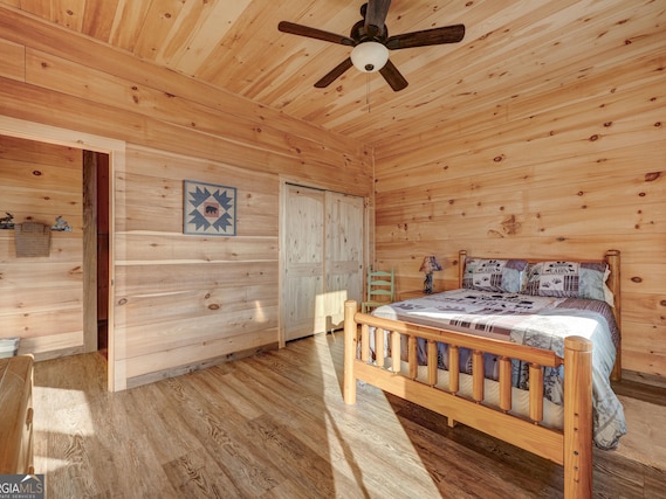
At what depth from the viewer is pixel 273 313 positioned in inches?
137

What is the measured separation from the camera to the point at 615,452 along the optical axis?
5.53 ft

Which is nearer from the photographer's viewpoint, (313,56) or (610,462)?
(610,462)

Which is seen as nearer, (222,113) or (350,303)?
(350,303)

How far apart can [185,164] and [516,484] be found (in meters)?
3.18

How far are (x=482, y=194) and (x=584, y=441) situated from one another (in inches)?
107

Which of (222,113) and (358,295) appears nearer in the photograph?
(222,113)

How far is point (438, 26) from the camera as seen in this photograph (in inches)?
88.6

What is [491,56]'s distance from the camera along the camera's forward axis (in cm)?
256

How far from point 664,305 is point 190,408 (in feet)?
12.1

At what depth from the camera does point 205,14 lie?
218 cm

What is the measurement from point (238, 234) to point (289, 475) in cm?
218

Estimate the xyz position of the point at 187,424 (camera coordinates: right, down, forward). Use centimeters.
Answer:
(-91, 110, 205)

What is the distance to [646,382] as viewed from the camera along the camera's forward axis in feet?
8.33

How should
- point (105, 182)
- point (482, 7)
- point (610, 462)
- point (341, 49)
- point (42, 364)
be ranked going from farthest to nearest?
1. point (105, 182)
2. point (42, 364)
3. point (341, 49)
4. point (482, 7)
5. point (610, 462)

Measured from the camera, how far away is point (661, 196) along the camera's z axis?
2489 mm

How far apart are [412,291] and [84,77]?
3.82m

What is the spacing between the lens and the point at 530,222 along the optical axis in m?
3.17

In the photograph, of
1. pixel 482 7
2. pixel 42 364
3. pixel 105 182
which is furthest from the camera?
pixel 105 182

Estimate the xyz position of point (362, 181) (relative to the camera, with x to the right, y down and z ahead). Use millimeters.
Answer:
(423, -964, 4538)

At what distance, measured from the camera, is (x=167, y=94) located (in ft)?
9.19

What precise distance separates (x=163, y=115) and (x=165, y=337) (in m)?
1.89

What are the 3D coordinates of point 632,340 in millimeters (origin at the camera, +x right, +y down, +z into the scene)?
(2518, 765, 2604)
